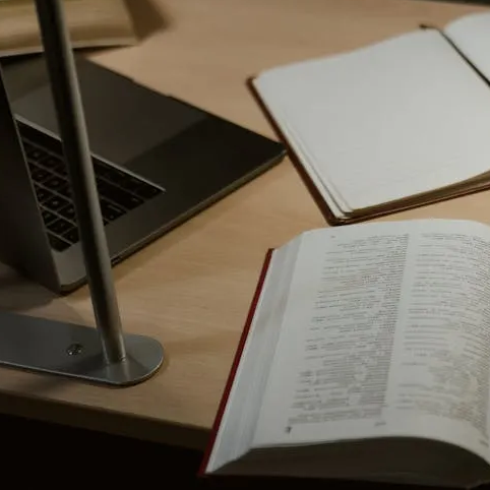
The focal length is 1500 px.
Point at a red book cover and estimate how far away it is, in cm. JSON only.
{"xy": [235, 363], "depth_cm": 95.0}
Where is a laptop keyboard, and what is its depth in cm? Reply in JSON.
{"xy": [60, 190], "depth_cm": 106.5}
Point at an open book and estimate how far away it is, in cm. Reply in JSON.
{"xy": [489, 104], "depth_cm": 115.8}
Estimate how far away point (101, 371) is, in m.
0.944
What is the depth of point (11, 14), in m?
1.207
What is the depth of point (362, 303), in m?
0.967
